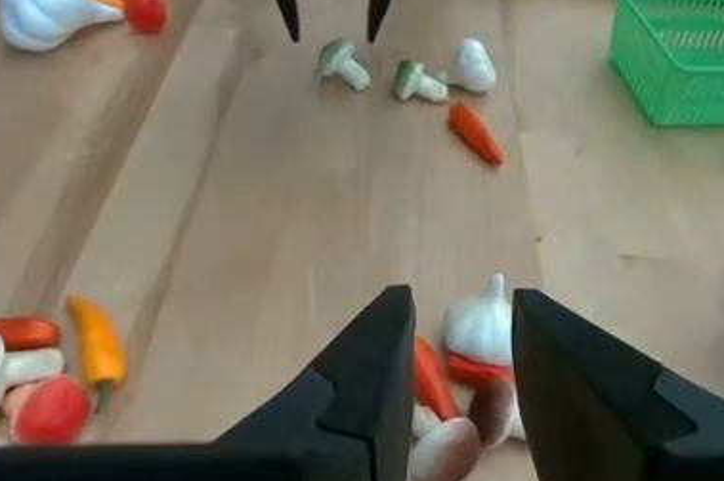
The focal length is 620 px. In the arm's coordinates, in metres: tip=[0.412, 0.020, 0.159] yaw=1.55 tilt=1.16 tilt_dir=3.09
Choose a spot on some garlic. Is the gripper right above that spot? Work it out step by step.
Garlic: at (482, 321)
Spot straight below the gripper: below the picture
Gap right in the picture ≈ 0.036 m
Gap up in the picture ≈ 0.099 m
Picture right, in the arm's axes = (cos(yaw), sin(yaw)) = (cos(1.55), sin(1.55)) = (0.021, 1.000)
Picture up, in the arm's axes = (-sin(yaw), cos(yaw)) = (-1.000, 0.021)
Move = gap right × picture right + gap up × picture up = 0.036 × (0.021, 1.000) + 0.099 × (-1.000, 0.021) = (-0.098, 0.038) m
Goal = tip + move = (0.412, 0.020) + (-0.098, 0.038) = (0.314, 0.058) m
Length of the move = √((-0.098)² + 0.038²) = 0.105 m
Lined up (within 0.02 m)? 0.105 ≥ 0.02, so no
